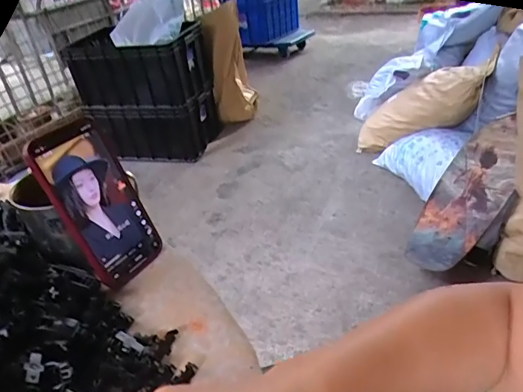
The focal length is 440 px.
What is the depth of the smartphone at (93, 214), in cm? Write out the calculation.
Edges: (53, 129), (140, 271)
True size across the view ≈ 16.1 cm
Apparent size = √((140 - 53)² + (271 - 129)²) = 167 px
Distance = focal length · true size / apparent size = 440 · 16.1 / 167 = 42.4 cm
